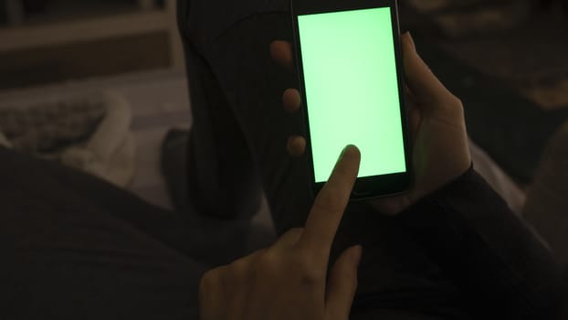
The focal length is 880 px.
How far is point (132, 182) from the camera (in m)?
0.777
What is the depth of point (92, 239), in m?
0.580
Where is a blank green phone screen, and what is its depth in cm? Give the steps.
Position in the image: (352, 90)
Edges: (341, 11), (365, 176)
Size in pixels = √((365 - 341)² + (176 - 11)²) = 167 px
Real size ≈ 10.3 cm
Distance from the camera = focal length · real size / size in pixels = 880 · 10.3 / 167 = 54.3 cm
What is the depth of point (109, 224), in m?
0.600
